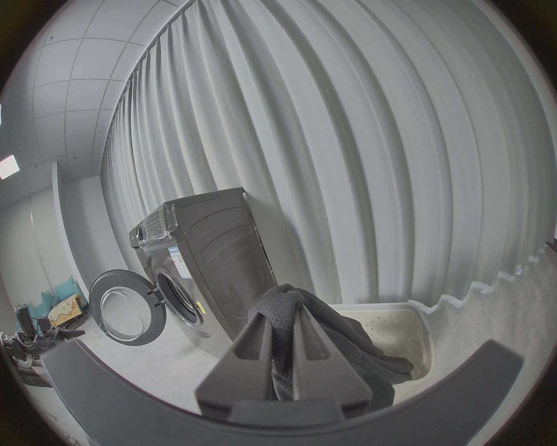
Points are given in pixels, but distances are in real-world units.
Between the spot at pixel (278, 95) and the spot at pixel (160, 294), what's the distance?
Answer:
Around 1.170 m, point to point.
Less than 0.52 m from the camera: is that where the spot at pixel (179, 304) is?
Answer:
No.
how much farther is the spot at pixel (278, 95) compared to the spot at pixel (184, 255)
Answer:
The spot at pixel (278, 95) sits 0.165 m further back.
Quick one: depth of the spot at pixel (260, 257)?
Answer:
It's 0.734 m away.
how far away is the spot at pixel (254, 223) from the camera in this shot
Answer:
The depth is 0.745 m.
